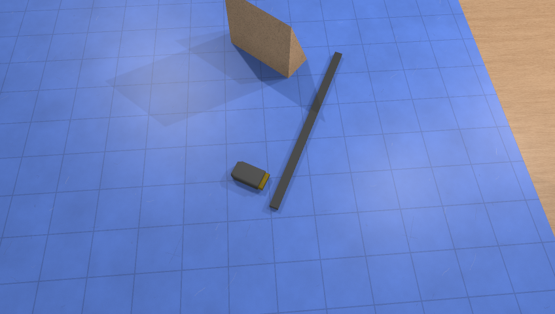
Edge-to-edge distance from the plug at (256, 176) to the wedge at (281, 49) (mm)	164
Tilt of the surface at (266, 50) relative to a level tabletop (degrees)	90
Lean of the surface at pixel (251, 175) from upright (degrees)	90
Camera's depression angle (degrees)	64
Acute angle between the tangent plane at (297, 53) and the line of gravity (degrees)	0
